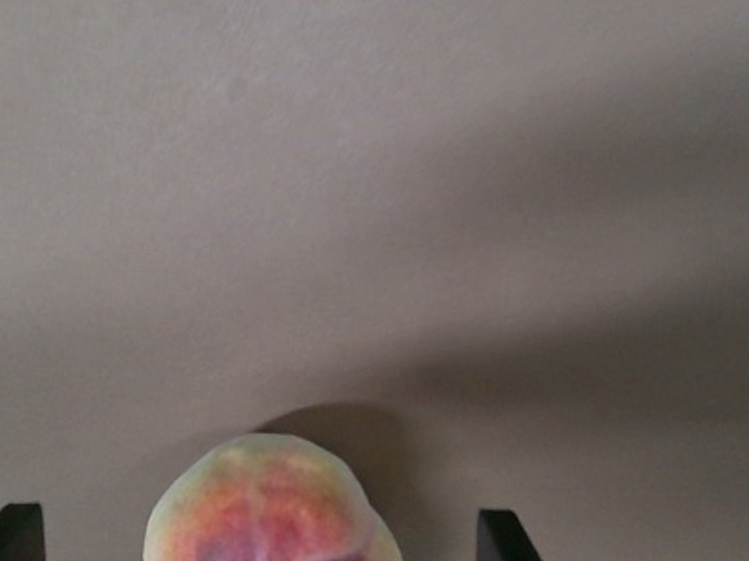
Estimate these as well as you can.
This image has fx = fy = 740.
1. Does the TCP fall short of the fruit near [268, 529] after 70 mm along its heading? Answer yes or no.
no
